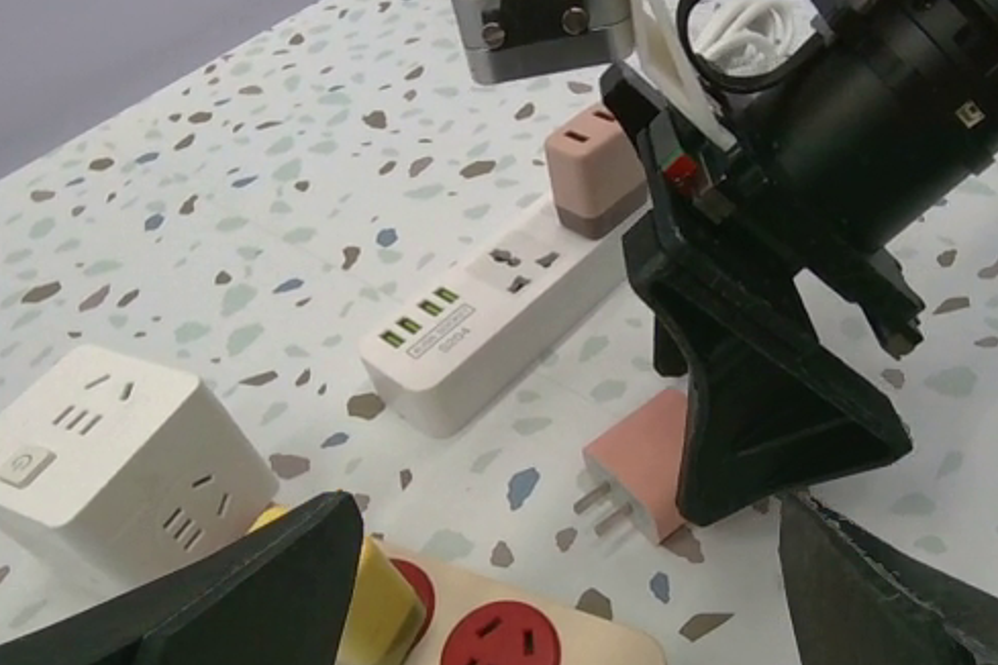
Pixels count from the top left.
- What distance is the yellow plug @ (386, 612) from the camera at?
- Approx. 222 mm.
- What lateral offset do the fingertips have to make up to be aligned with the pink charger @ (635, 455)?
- Right by 18 mm.
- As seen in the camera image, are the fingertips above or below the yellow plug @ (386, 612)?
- Above.
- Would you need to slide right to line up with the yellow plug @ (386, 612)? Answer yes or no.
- No.
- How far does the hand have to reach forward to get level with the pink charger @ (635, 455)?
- Approx. 87 mm.
